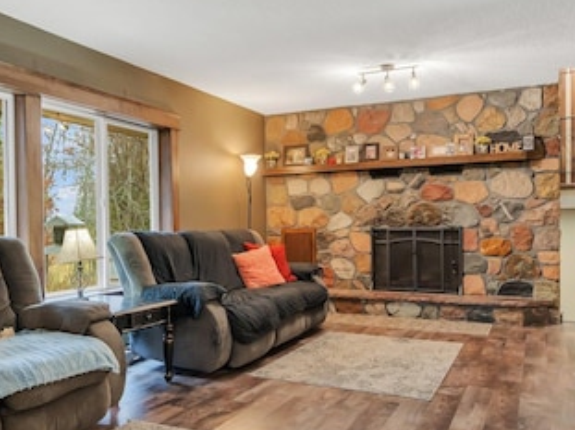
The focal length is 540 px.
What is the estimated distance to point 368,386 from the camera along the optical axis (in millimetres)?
3428

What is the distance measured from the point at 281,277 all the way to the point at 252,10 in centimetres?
238

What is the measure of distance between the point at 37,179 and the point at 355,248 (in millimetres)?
3903

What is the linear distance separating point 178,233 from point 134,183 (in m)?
0.77

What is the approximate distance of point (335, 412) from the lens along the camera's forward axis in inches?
117

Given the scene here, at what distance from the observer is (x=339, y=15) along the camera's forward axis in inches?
145

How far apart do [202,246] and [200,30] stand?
174 centimetres

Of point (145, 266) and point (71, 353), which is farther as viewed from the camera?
point (145, 266)

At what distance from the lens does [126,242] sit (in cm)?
387

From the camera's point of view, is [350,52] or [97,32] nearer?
[97,32]

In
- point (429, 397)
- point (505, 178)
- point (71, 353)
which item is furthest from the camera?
point (505, 178)

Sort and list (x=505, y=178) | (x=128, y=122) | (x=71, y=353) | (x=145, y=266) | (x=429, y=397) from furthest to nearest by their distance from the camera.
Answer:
(x=505, y=178)
(x=128, y=122)
(x=145, y=266)
(x=429, y=397)
(x=71, y=353)

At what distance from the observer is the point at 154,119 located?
4.76m

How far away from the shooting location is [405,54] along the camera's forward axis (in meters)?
4.59

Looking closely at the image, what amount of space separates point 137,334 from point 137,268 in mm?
482

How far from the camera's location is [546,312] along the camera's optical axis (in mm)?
5626

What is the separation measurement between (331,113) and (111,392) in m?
4.75

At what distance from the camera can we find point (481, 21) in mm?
3874

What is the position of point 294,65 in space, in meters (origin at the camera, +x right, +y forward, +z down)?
(0.05, 4.80, -1.32)

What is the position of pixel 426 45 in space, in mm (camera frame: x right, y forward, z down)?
(1076, 4360, -1337)

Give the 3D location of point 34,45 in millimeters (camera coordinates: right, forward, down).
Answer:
(-1756, 3636, -1174)

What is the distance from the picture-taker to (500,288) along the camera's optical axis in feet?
19.4
